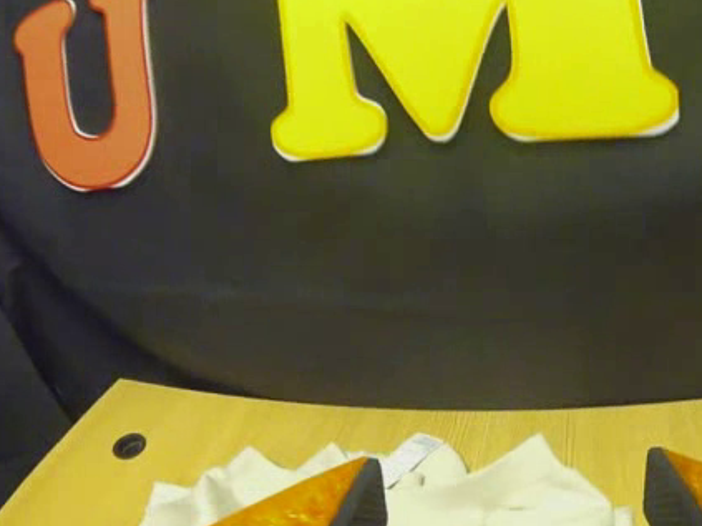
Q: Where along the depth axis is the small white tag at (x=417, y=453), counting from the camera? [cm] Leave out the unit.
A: 54.4
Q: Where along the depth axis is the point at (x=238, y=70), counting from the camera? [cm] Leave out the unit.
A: 48.8
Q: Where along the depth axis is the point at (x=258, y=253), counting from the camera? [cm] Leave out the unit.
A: 58.8
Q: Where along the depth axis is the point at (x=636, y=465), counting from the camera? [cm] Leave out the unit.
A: 43.7
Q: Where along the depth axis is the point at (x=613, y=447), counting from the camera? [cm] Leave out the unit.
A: 47.3
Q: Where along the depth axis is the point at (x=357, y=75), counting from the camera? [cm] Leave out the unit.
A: 44.3
